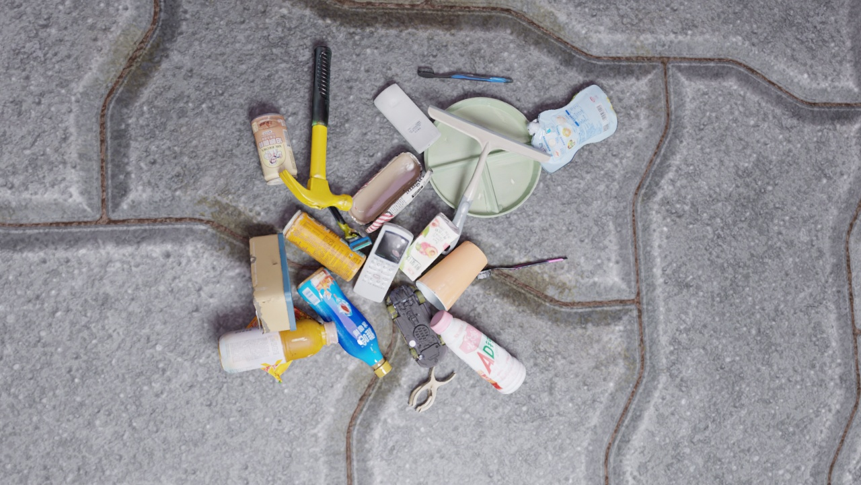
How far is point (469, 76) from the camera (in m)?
1.176
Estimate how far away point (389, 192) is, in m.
1.067
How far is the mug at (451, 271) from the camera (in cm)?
112.6
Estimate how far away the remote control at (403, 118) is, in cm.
113.8
